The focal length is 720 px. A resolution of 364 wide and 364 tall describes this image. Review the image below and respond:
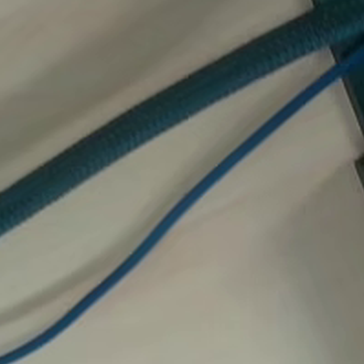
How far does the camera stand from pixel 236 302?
1.123ft

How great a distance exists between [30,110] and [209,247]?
0.103 meters

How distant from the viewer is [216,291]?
338 mm

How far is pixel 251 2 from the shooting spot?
297mm

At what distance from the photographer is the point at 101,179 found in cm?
30.8

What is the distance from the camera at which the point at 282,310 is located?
34.9 cm

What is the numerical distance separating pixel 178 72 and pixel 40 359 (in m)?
0.146

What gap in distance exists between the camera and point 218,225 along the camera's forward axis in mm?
328

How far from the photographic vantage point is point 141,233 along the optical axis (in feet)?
1.050

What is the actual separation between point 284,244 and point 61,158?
11.7cm

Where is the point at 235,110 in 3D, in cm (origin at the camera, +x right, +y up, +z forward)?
(2.2, 3.0, 31.1)

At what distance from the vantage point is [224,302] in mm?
341

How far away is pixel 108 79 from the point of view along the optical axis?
293 millimetres

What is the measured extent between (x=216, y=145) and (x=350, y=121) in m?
0.060

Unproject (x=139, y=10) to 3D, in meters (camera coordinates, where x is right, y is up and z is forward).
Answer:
(-0.017, 0.069, 0.287)

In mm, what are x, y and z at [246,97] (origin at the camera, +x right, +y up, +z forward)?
(26, 35, 310)
